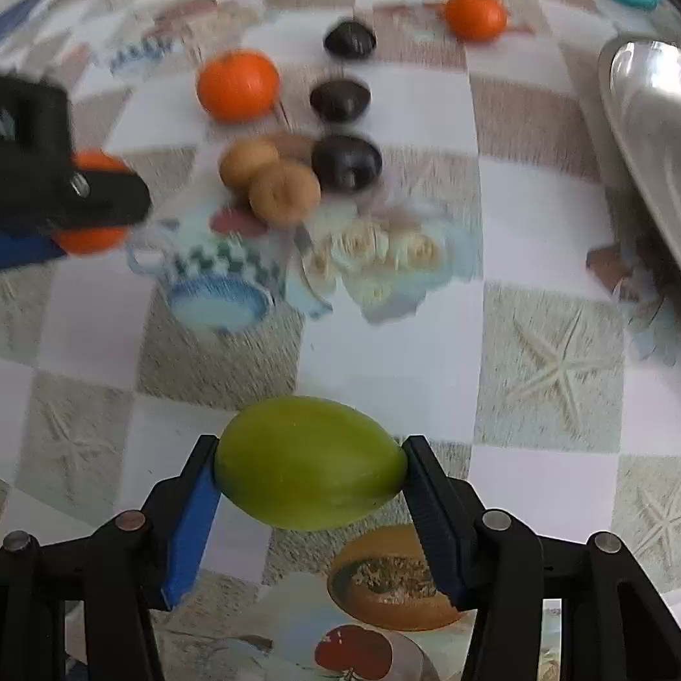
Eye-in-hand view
Q: Please estimate the real-world length of the green mango-shaped fruit, taking its longest visible dimension.
1: 0.475 m
2: 0.227 m
3: 0.109 m
4: 0.052 m
A: 4: 0.052 m
